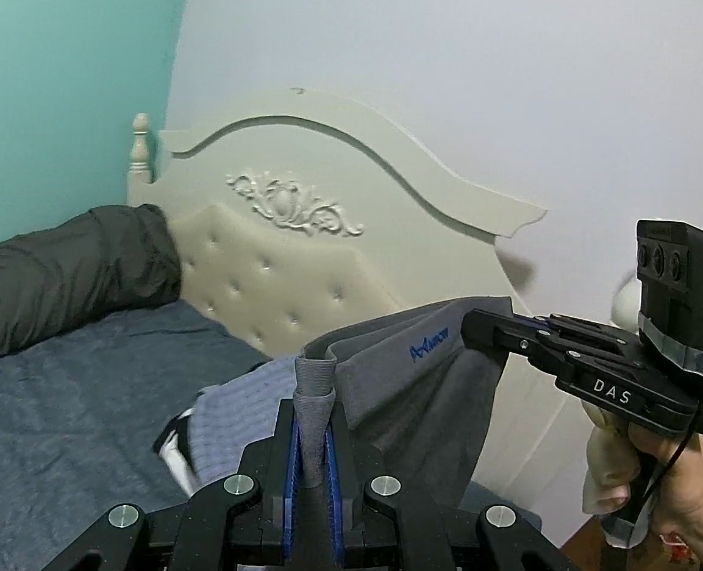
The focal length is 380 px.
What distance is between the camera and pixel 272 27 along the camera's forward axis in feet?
2.61

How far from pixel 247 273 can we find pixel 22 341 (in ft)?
2.08

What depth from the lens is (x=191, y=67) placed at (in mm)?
989

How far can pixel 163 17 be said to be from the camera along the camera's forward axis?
0.93 metres

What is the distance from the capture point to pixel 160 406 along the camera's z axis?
2.260 ft

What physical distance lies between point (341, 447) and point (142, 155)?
51.13 inches

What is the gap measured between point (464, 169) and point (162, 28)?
1120mm

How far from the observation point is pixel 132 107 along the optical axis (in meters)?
1.00

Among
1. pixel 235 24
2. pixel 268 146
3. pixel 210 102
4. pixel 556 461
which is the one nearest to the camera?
pixel 556 461

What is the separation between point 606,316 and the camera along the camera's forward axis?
21.48 inches

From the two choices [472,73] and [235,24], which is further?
[235,24]

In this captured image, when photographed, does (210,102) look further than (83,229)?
Yes

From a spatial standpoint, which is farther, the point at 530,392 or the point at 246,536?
the point at 530,392

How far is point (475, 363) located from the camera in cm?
20.6

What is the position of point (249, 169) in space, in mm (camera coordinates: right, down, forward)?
(-228, -269, 804)

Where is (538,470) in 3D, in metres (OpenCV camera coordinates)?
(0.364, 0.337, 0.583)

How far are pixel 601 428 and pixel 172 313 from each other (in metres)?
1.03

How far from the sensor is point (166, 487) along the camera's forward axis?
20.61 inches

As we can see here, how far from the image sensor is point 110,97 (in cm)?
91.6

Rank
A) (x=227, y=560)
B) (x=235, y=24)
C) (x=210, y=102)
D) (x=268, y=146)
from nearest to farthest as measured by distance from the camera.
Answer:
1. (x=227, y=560)
2. (x=268, y=146)
3. (x=235, y=24)
4. (x=210, y=102)

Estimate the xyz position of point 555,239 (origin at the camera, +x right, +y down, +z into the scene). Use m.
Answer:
(0.356, -0.084, 0.581)

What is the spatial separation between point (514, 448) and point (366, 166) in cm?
58.2

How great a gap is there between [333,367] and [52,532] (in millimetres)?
634
